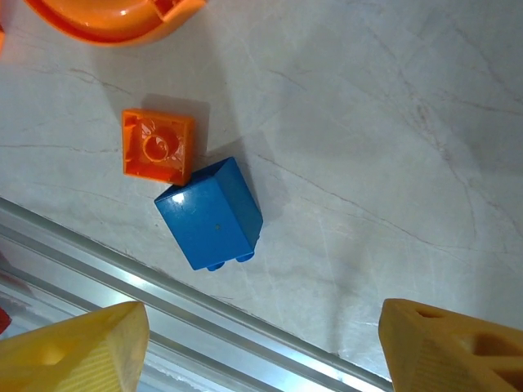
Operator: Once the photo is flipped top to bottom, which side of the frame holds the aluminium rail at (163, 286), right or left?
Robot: Left.
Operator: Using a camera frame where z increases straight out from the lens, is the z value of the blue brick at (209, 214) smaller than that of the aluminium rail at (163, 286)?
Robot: Yes.
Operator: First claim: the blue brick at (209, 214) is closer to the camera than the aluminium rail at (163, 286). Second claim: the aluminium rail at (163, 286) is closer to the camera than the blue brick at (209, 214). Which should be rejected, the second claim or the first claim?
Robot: The second claim.
